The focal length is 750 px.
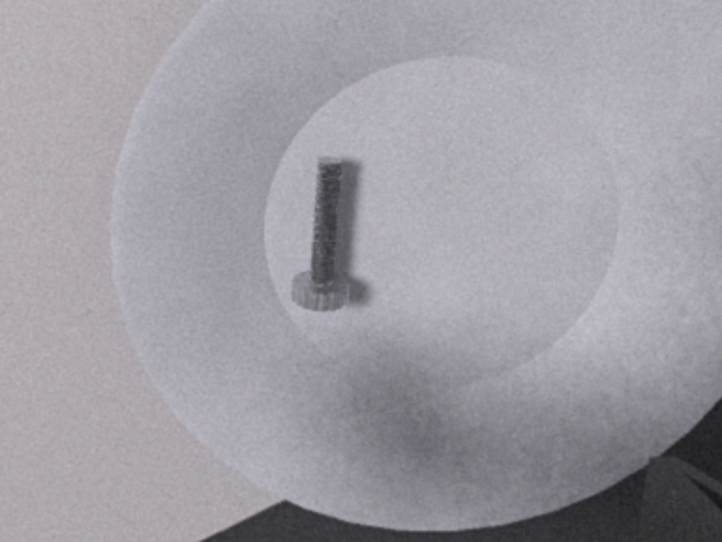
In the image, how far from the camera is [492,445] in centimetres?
21.1

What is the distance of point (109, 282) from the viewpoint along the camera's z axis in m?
0.196

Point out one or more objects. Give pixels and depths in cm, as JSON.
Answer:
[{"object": "plate", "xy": [477, 209], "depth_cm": 19.1}, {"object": "bolt", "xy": [323, 278], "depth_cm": 18.5}]

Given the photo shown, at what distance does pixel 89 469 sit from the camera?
220 mm

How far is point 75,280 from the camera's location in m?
0.196

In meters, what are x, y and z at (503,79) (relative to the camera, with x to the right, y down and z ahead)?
(0.034, -0.045, 0.178)

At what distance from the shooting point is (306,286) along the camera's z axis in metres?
0.185

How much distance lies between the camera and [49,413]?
0.212m

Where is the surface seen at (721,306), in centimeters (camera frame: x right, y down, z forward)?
(8.8, 0.8, 19.3)

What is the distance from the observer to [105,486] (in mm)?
223

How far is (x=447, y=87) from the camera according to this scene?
178 mm
